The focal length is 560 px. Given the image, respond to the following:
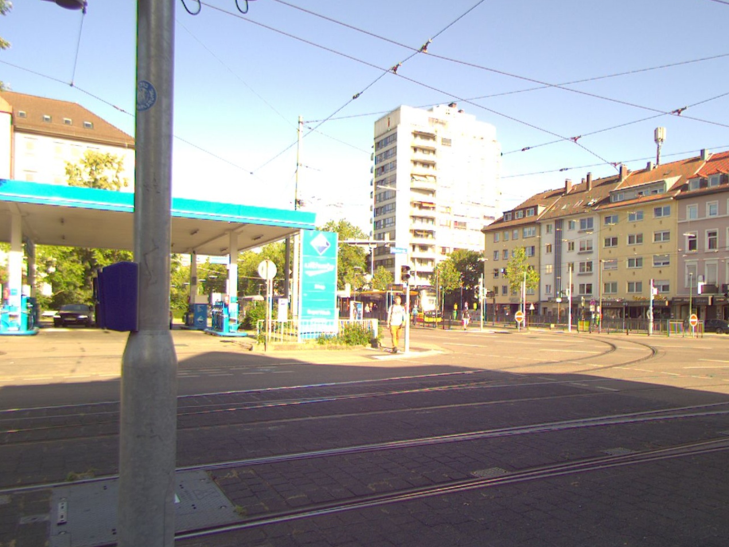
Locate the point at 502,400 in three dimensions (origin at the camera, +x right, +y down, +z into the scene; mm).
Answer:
(1989, 1760, 7951)

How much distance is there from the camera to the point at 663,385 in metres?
9.72

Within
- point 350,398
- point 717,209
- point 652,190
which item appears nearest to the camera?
point 350,398

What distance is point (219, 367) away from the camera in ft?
43.6

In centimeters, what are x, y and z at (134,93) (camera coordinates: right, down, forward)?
(-62, -47, 161)

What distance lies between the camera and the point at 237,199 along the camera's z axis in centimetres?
2299

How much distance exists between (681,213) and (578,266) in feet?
49.7

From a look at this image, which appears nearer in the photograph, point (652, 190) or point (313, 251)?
point (313, 251)

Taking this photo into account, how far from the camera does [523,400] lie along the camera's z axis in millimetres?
8103

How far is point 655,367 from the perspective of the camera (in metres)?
12.6

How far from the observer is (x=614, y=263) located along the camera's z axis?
68973 mm

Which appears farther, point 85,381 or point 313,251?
point 313,251

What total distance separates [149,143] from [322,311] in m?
18.5

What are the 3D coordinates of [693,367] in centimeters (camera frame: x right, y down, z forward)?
(788, 215, 1300)

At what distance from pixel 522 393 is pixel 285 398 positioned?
146 inches

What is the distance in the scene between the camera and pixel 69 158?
190 feet

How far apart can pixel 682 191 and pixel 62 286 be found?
205 ft

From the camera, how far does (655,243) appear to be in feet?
210

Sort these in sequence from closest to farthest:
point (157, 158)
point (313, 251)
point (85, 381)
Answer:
1. point (157, 158)
2. point (85, 381)
3. point (313, 251)

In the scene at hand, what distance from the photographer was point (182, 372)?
12.1 metres

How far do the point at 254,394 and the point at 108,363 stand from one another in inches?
274

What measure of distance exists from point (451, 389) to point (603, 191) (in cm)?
7176

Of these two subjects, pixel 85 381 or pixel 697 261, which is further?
pixel 697 261
